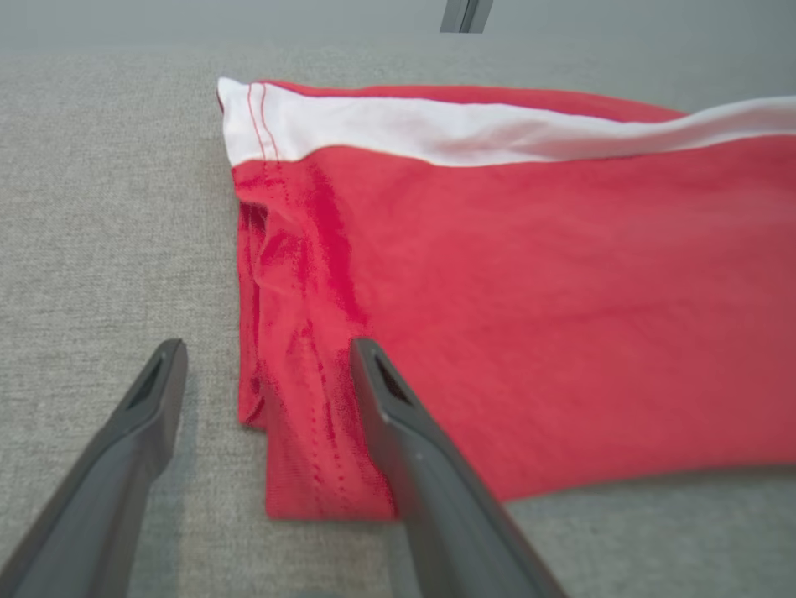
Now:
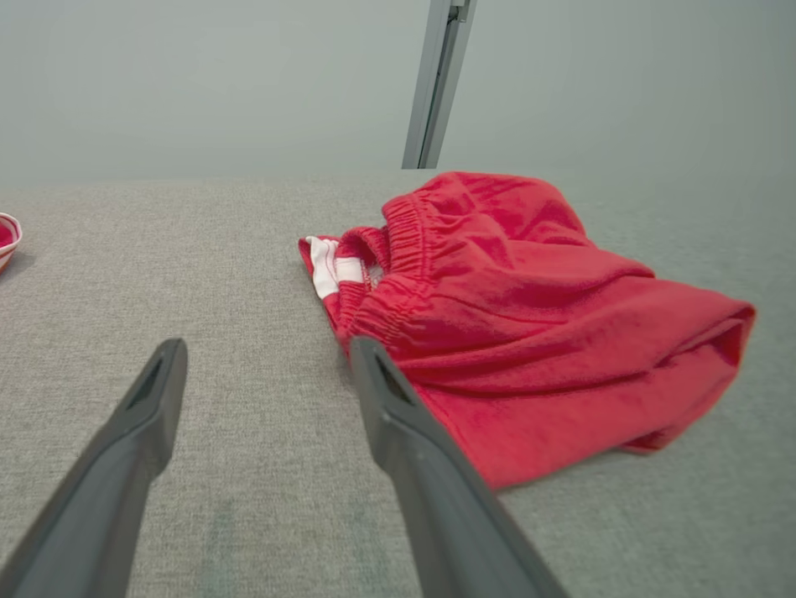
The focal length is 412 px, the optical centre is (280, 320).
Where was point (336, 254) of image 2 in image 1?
moved
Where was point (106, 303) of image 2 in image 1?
[41, 225]
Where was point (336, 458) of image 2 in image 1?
hidden
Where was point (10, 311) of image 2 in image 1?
out of view
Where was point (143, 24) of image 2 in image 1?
out of view
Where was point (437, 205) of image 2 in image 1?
moved
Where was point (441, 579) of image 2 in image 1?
on the gripper
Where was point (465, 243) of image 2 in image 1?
moved
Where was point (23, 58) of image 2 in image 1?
out of view
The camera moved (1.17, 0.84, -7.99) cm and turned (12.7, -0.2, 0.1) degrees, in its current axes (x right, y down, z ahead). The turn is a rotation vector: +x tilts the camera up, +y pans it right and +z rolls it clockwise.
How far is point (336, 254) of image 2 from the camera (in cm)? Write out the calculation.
Match in image 1: it moved, so can't triangulate
Depth by eye ≈ 23.3 cm
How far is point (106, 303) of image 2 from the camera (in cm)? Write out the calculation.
Match in image 1: (41, 225)
Lens distortion: small
Without the rotation = (41, 225) rotated by (-12.7, 0.2, -0.1) degrees = (49, 318)
Parallax in x = 49 − 106 = -57 px
Pixels from centre = 49 − 280 = -231 px
Depth = (focal length × move right − pixels from centre × move ahead) ÷ parallax = (412 × 1.17 − (-231) × (-7.99)) ÷ (-57) = (482.04 − 1845.69) ÷ (-57) = -1363.65 ÷ (-57) = 23.9 cm
